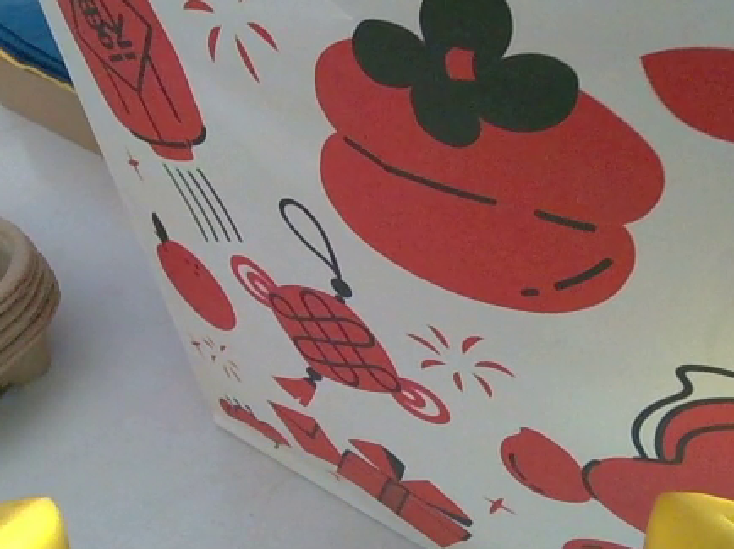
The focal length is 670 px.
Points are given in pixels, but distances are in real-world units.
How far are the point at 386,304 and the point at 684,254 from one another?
7.0cm

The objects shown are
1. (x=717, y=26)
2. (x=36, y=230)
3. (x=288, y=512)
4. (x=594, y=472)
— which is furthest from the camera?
(x=36, y=230)

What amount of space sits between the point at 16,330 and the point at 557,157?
24.5 cm

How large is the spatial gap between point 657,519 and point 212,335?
0.166 metres

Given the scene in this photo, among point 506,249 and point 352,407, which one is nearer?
point 506,249

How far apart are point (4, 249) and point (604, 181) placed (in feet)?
0.875

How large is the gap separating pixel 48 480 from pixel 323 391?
6.00 inches

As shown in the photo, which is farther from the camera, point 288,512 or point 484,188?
point 288,512

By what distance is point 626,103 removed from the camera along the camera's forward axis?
9.3 centimetres

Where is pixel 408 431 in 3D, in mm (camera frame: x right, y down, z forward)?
(12, 45, 192)

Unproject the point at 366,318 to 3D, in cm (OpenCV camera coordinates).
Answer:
(0.0, 1.1, 16.6)

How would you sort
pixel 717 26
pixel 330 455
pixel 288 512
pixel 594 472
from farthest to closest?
pixel 288 512
pixel 330 455
pixel 594 472
pixel 717 26

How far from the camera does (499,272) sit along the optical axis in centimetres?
12.8

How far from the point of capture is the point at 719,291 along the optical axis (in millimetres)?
103

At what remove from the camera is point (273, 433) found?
25.6cm

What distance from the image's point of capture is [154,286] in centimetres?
35.6

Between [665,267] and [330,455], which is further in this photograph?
[330,455]

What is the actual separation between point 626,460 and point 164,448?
0.205 metres

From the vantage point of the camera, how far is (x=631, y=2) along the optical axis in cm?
8.4

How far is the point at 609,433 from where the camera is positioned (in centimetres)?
14.1

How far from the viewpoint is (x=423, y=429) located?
186mm

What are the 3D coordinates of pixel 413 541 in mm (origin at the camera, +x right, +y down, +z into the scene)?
(17, 99, 246)

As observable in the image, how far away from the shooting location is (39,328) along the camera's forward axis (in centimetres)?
28.1
